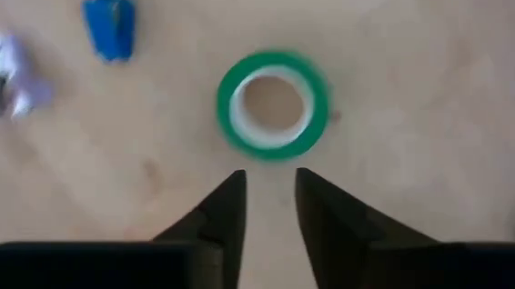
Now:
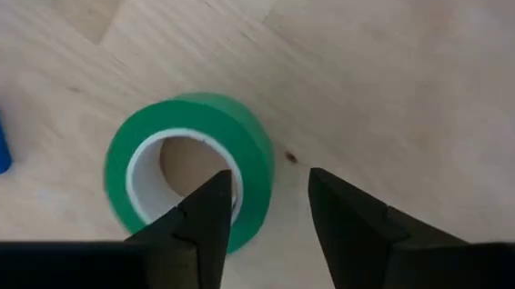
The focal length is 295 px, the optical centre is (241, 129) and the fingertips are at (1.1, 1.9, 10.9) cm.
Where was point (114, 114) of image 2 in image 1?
[228, 43]
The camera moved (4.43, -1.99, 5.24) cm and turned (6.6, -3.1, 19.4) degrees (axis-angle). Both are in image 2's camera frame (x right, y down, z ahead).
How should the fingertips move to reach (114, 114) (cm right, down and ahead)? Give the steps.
Match in image 1: (228, 43)
Lens distortion: small
Corrected for the turn = (228, 43) rotated by (-6.6, 3.1, -19.4) degrees = (222, 85)
Shift in x = 222 - 114 = 108 px
Pixels from centre = 222 - 241 = -19 px
Depth = (focal length * move right - pixels from centre * move ahead) / shift = (295 * 4.43 - (-19) * 5.24) / 108 = (1306.85 - (-99.56)) / 108 = 1406.41 / 108 = 13.0 cm
Right of the camera = (x - centre x) * depth / focal length = (114 - 241) * 13.0 / 295 = -5.6 cm
Down from the camera = (y - centre y) * depth / focal length = (114 - 129) * 13.0 / 295 = -0.7 cm
From the fingertips = (right, down, depth) - fingertips = (-5.6, -0.7, 13.0) - (1.1, 1.9, 10.9) = (-6.7, -2.6, 2.1) cm
Would the fingertips close on that exact spot? no
